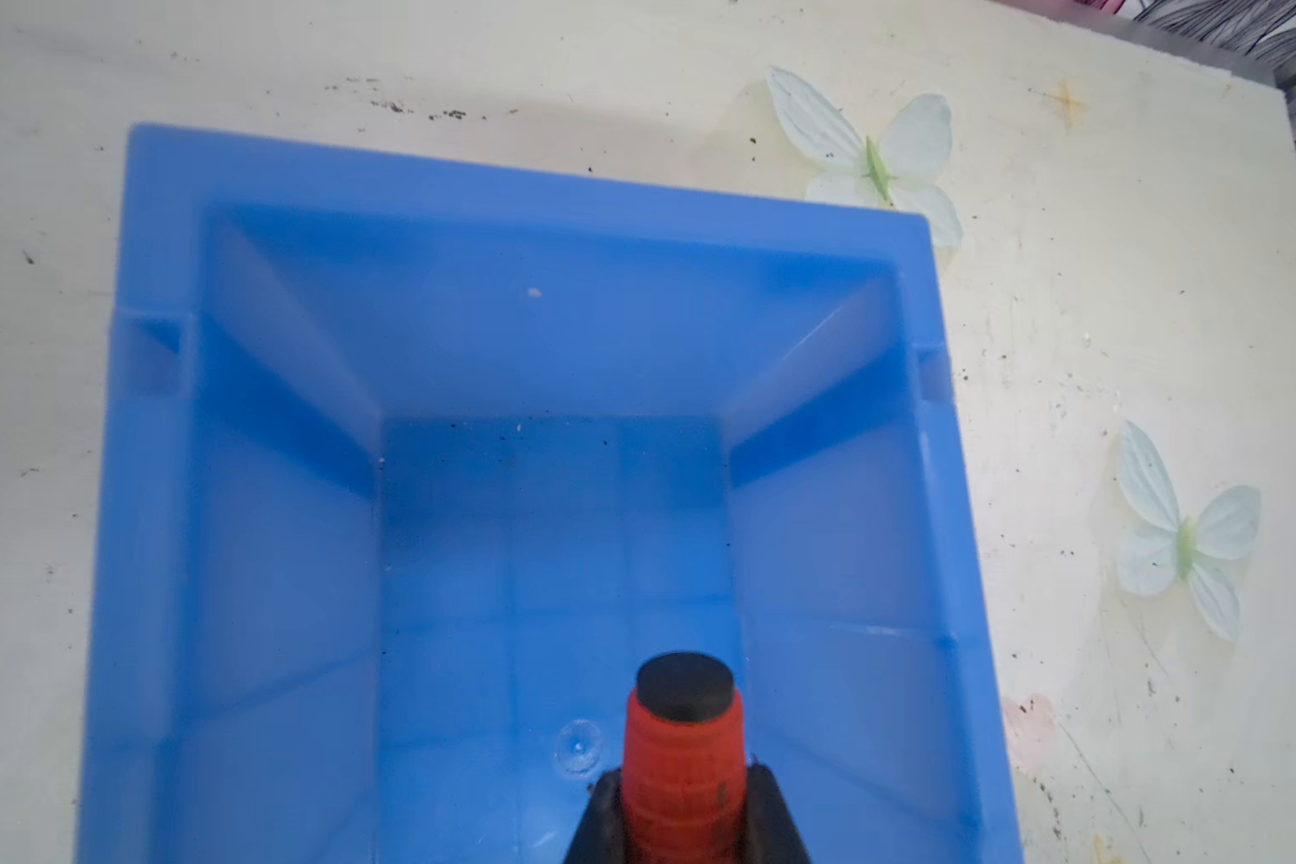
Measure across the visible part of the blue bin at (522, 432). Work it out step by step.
True size ~ 15.3 cm
Edges: (98, 566), (977, 566)
Size in the image = 977 - 98 = 879 px
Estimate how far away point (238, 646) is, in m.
0.099
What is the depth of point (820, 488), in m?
0.162
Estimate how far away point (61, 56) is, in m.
0.188
